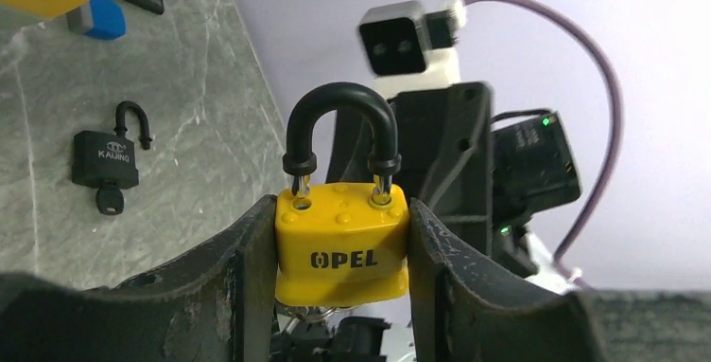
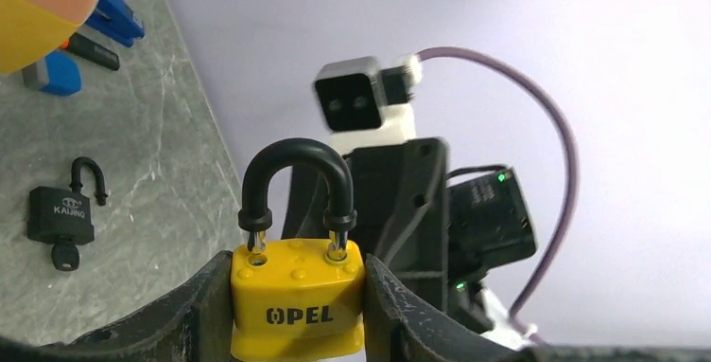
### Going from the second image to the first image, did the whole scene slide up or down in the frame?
Up.

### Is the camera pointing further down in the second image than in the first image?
No.

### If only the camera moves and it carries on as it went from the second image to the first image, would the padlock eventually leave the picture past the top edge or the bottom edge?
The top edge.

